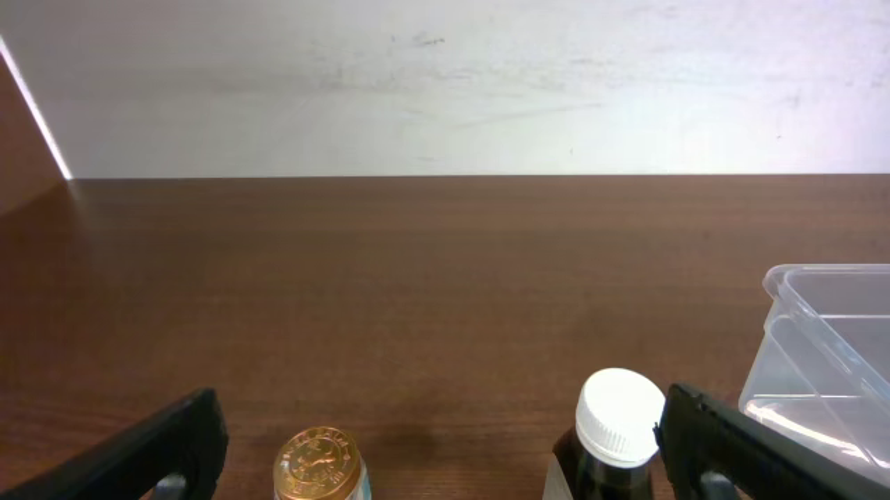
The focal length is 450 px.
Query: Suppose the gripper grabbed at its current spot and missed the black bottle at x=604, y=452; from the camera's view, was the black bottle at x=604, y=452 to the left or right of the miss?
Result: Right
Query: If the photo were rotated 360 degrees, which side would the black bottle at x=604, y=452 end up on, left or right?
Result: Right
